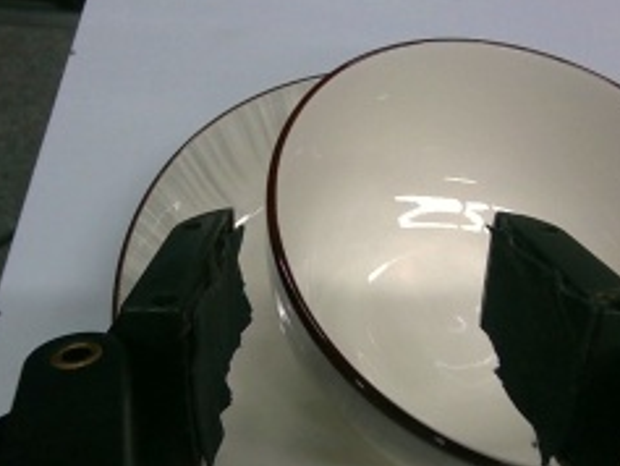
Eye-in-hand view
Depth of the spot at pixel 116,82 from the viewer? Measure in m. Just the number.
0.237

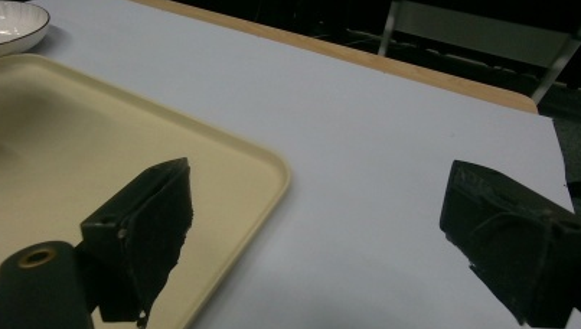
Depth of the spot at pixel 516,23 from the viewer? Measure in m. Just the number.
1.407

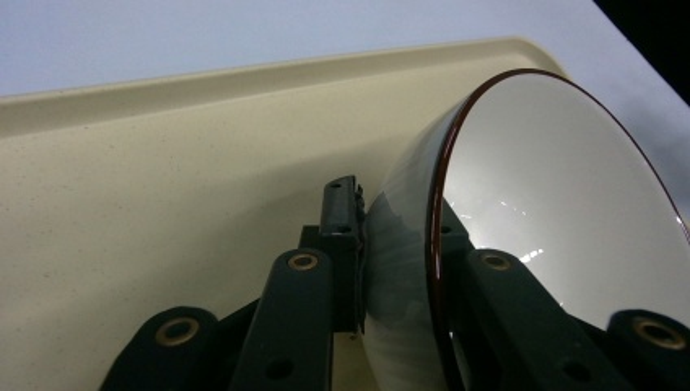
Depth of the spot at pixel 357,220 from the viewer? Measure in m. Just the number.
0.092

